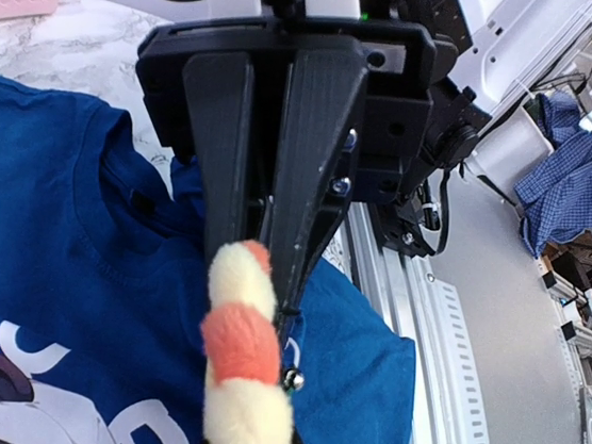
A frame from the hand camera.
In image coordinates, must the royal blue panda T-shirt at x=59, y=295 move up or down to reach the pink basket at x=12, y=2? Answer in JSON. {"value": "up"}
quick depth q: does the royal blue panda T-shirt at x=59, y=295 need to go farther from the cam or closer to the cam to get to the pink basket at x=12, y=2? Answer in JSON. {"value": "farther"}
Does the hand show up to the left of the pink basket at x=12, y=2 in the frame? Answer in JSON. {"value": false}
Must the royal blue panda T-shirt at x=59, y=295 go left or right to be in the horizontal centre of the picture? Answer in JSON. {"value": "right"}
